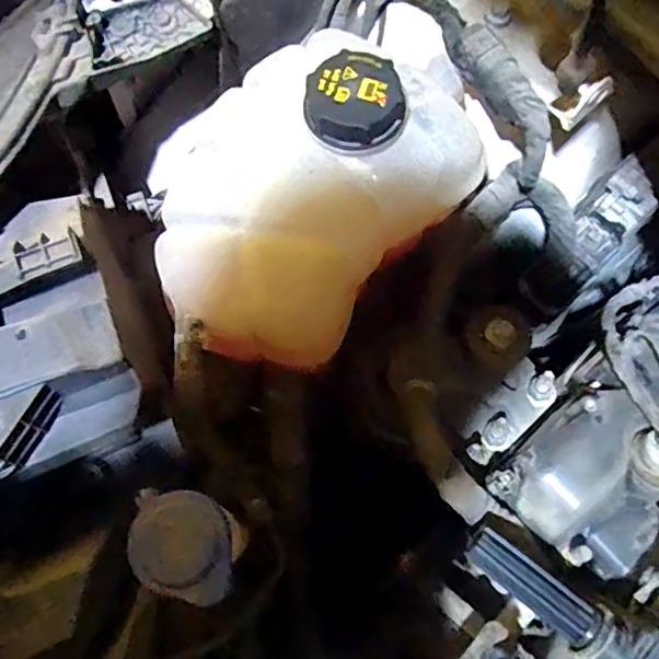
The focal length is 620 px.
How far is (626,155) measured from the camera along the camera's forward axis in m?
0.49

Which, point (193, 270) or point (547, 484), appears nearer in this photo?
point (193, 270)

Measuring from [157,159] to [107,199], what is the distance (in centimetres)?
9.9

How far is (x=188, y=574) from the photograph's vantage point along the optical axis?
32.3 cm

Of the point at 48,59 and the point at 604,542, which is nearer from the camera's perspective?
the point at 48,59

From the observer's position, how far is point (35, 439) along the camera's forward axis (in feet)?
1.12

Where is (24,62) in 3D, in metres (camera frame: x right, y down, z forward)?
(-0.189, -0.166, 0.384)

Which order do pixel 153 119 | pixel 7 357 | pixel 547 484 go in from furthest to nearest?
pixel 153 119, pixel 547 484, pixel 7 357

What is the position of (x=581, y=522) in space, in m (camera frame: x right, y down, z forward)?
(0.177, 0.135, 0.433)

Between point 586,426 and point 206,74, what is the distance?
408 millimetres

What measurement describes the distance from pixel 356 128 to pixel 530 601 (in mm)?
304

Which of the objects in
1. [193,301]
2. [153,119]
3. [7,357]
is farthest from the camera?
[153,119]

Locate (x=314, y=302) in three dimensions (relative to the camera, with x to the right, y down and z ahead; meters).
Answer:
(-0.010, -0.018, 0.408)

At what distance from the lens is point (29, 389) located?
1.067 ft

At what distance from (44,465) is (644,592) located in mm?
381

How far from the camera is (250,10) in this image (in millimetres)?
449

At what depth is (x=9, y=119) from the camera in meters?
0.37

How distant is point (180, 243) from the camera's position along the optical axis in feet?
1.28

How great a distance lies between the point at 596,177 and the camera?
497mm

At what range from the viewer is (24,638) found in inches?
11.85

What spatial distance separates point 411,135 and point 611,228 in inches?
8.64

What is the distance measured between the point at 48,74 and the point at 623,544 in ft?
1.63

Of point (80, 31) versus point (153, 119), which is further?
point (153, 119)
